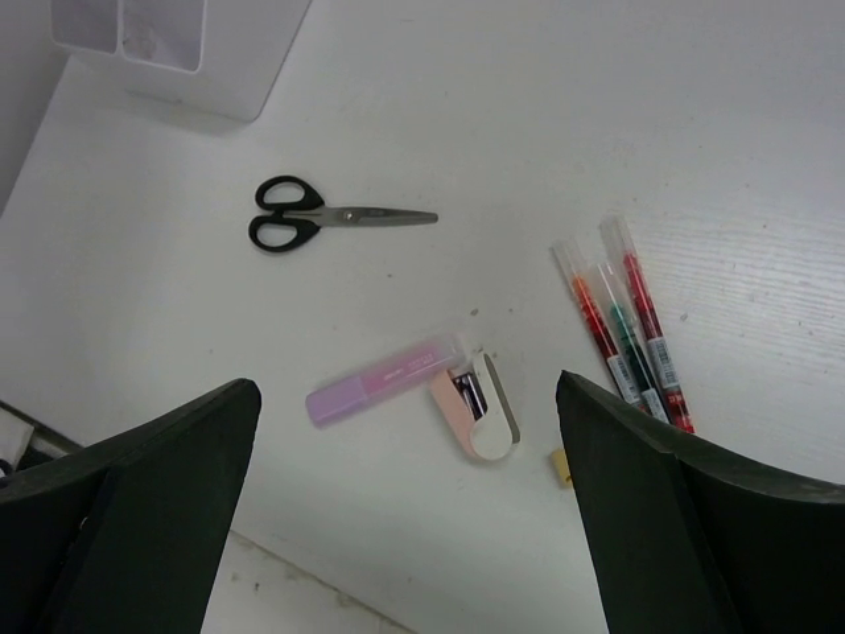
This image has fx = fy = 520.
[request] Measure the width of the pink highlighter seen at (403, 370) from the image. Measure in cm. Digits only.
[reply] 2.6
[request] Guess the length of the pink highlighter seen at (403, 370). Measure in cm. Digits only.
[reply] 12.0
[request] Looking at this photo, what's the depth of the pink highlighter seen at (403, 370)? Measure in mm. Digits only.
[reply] 354
